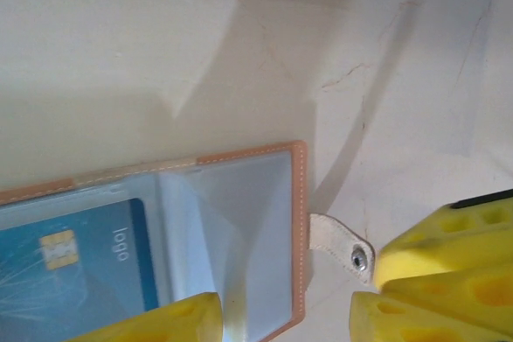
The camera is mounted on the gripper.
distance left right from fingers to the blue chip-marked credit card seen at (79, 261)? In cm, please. Left: 6.4 centimetres
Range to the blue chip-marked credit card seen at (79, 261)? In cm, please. 10.6 centimetres
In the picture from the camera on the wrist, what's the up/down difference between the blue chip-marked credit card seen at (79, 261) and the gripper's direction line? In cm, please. Up: 0.3 centimetres
